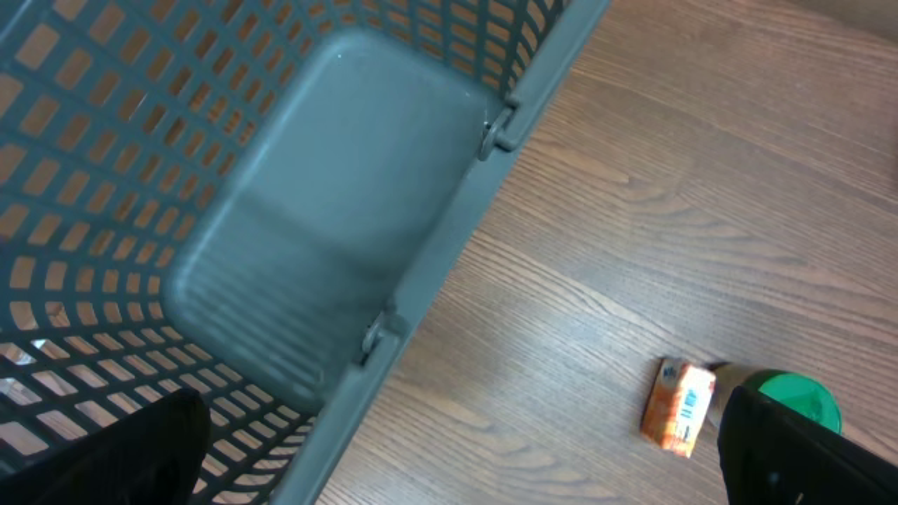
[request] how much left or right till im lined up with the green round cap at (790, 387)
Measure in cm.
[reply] right by 26.3
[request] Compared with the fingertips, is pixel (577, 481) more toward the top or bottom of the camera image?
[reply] bottom
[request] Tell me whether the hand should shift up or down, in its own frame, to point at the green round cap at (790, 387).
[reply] down
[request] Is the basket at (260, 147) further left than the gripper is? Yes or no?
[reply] yes
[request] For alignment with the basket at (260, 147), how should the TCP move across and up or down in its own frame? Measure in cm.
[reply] left by 19.8; down by 3.6
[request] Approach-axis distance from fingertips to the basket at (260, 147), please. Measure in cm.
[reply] 39.9
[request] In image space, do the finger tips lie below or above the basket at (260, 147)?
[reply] below
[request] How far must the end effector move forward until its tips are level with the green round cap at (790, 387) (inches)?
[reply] 7.8
